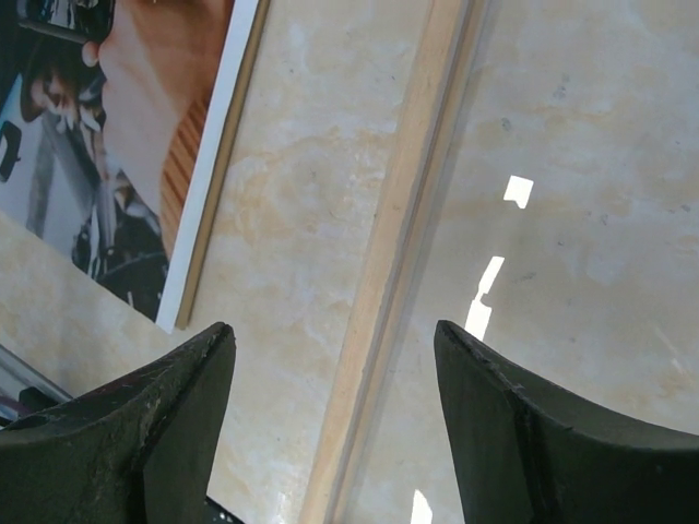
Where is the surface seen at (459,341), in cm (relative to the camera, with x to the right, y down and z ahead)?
(2.9, 2.1, 12.4)

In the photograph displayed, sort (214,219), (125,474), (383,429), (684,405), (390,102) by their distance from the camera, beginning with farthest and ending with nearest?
(214,219), (383,429), (390,102), (684,405), (125,474)

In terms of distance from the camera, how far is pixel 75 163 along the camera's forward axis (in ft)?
1.140

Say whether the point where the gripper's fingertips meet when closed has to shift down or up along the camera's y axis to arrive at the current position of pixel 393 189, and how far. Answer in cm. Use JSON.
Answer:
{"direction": "up", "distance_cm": 5.7}

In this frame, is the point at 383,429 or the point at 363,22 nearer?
the point at 363,22

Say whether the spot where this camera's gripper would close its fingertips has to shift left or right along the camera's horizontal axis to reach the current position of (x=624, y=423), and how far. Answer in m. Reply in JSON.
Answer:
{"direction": "right", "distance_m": 0.049}

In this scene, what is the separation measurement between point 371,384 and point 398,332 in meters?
0.035

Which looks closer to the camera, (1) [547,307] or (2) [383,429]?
(1) [547,307]

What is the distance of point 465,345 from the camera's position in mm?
120

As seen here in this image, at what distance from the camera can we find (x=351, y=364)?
259mm

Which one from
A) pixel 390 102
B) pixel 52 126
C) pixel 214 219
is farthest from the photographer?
pixel 52 126

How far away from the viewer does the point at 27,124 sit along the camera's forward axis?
1.207 ft

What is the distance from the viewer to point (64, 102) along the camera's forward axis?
343 mm

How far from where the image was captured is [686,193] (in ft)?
0.597

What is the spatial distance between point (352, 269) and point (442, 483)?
0.123m

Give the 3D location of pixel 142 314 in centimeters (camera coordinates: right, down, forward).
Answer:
(-15.0, 3.8, 33.9)

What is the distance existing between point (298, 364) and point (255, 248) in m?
0.074

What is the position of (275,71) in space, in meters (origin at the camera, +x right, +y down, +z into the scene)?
(-0.041, -0.105, 0.259)

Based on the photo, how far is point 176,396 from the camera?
0.315 ft

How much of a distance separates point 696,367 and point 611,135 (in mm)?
100

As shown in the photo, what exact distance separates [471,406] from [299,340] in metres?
0.178

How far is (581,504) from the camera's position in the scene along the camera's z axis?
60mm

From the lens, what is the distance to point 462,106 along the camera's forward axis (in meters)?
0.216

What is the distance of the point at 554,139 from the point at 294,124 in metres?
0.133

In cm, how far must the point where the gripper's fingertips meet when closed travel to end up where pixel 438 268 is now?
9.8

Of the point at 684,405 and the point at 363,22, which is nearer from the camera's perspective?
the point at 684,405

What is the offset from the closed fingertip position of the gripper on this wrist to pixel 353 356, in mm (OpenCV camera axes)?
(7, 30, 109)
